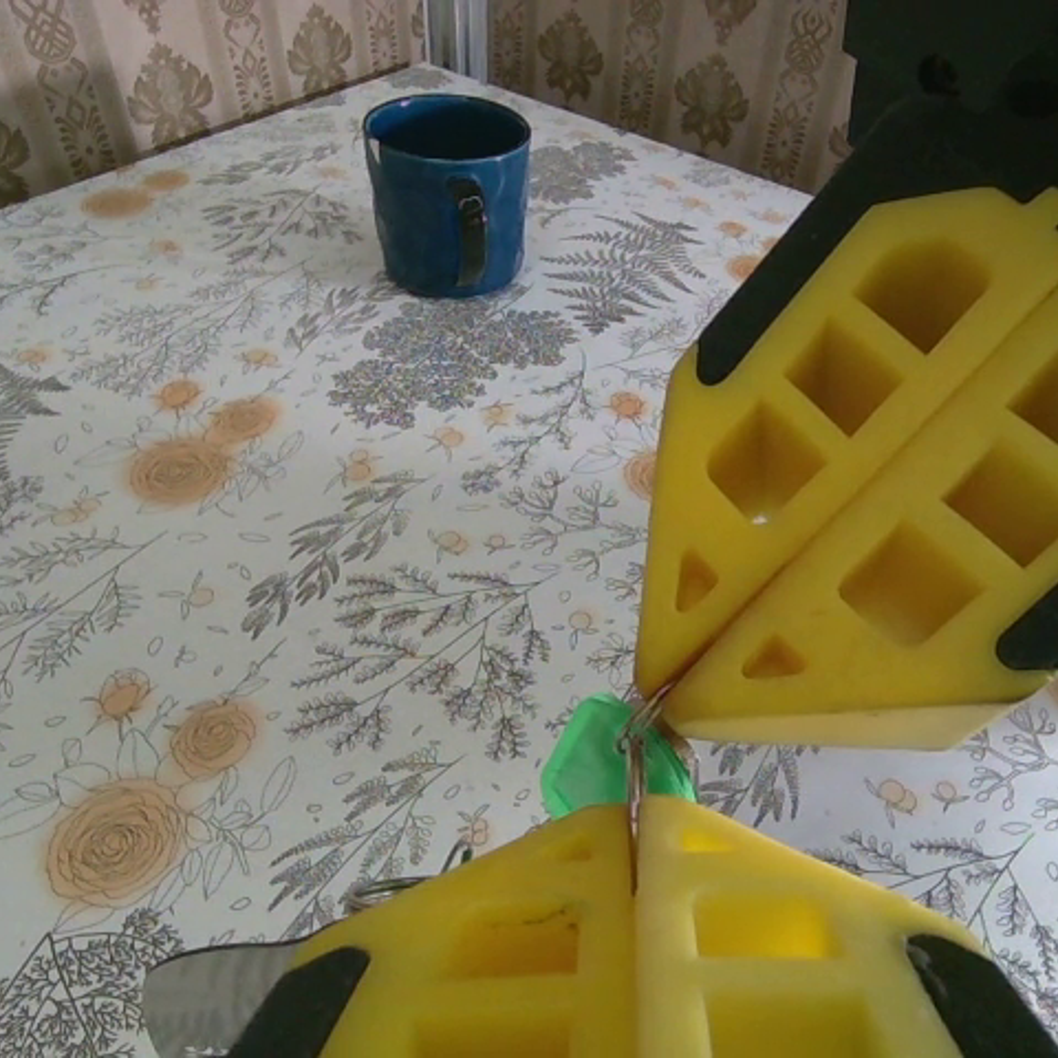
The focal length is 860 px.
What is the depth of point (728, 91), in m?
0.693
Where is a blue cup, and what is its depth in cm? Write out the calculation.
Pixel: (448, 219)
Edges: (447, 95), (447, 296)
Apparent size = 296 − 95 = 201 px
Actual size ≈ 11.5 cm
Depth = focal length × actual size ÷ apparent size = 860 × 11.5 ÷ 201 = 49.2 cm
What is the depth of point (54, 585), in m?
0.331
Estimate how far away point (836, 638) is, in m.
0.089
